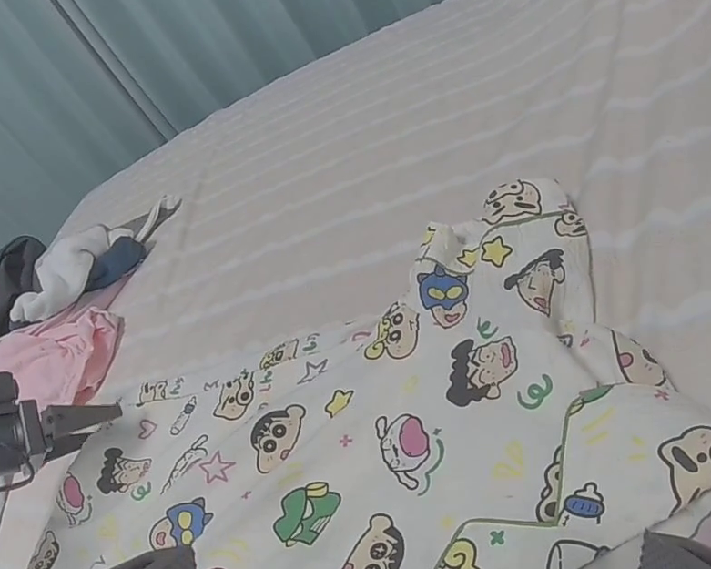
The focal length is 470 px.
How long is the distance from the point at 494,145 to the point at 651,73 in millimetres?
173

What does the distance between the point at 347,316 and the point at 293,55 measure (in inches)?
51.34

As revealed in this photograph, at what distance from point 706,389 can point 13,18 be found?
2.02m

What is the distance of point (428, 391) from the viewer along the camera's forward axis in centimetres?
30.9

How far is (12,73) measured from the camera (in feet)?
4.79

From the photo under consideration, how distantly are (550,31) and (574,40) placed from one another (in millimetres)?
73

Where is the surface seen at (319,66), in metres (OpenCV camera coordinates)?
(-0.093, -0.532, 1.109)

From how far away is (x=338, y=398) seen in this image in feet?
1.13

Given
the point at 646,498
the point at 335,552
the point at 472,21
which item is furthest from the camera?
the point at 472,21

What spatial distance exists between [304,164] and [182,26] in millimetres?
1060

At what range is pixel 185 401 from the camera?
44.1 cm

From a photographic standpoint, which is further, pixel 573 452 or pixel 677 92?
pixel 677 92

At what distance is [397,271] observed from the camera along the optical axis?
1.351ft

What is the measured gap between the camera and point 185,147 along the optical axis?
1.19m

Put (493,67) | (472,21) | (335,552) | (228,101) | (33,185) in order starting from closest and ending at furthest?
(335,552)
(493,67)
(472,21)
(228,101)
(33,185)

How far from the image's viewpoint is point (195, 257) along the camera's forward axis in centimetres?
66.6

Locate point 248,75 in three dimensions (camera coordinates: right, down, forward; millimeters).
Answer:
(-359, -690, 1493)

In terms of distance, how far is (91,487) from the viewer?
0.40 metres

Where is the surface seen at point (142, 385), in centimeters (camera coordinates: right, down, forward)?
(-24.0, 11.0, 50.1)

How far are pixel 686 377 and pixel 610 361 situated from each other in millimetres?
45

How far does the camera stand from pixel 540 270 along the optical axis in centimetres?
29.2

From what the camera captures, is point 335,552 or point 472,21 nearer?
point 335,552
